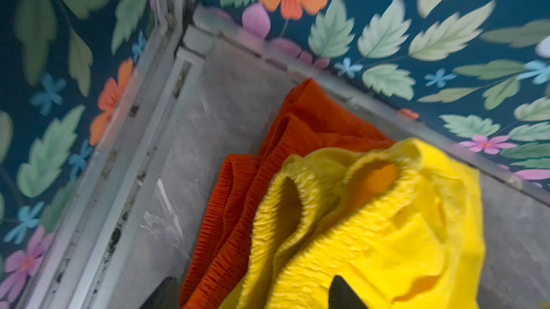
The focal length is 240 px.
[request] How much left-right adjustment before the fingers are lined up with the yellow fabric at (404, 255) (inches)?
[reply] right: 4.4 in
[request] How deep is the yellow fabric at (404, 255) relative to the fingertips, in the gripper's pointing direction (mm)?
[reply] ~62 mm
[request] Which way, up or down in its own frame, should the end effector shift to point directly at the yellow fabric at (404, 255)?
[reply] down
